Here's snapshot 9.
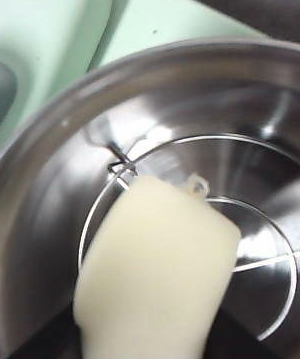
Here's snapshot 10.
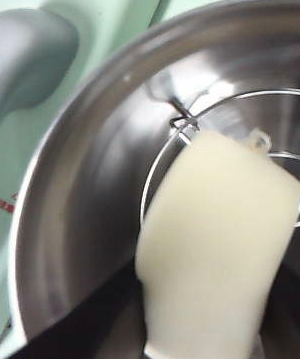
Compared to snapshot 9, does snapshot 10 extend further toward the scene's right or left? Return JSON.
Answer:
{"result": "left"}
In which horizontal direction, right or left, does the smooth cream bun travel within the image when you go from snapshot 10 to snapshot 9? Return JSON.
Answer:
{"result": "left"}
